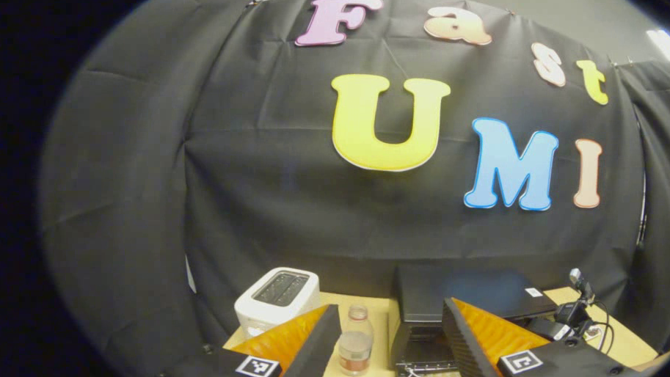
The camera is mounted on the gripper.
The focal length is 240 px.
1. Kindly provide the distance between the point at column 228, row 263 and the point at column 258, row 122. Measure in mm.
Straight line: 572 mm.
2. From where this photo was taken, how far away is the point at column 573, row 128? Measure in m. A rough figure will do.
Roughly 0.51 m.
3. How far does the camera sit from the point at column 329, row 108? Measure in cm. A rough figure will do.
Estimated at 67 cm.
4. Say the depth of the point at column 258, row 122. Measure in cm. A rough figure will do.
I'd say 71 cm.
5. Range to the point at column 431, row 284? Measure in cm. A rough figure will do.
Estimated at 44 cm.
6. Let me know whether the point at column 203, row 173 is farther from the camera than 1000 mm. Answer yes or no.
No.
